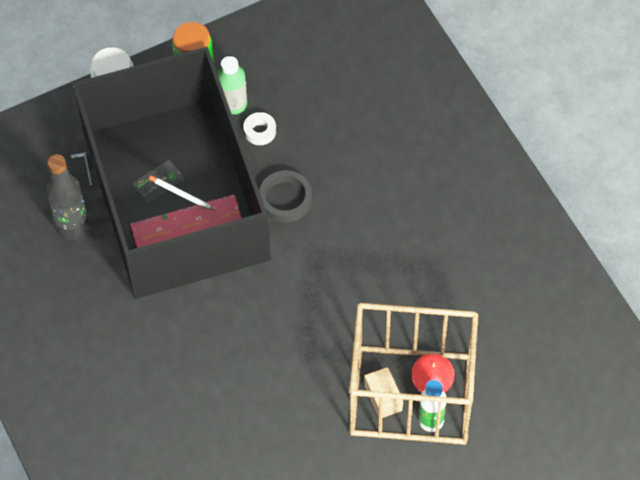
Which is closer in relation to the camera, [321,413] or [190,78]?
[321,413]

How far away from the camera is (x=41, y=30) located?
16.171 feet

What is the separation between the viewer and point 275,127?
3.702 metres

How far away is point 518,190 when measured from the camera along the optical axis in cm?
364.2

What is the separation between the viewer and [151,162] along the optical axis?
12.065ft

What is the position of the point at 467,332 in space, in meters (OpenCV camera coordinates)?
(0.266, 0.167, 3.500)

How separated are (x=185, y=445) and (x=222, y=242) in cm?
36.7

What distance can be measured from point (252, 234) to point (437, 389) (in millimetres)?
451

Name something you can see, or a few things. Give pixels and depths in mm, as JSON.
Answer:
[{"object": "bottle", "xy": [431, 406], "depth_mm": 3319}]

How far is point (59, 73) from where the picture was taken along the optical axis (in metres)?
4.865

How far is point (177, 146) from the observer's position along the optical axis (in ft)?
12.119

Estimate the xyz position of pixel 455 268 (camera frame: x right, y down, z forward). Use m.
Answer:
(0.249, 0.052, 3.563)

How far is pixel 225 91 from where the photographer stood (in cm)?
366.5

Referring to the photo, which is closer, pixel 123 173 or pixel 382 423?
pixel 382 423

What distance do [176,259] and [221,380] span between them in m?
0.231

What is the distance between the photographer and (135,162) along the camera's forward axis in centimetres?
367.8

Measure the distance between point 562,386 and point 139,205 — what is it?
85.6cm
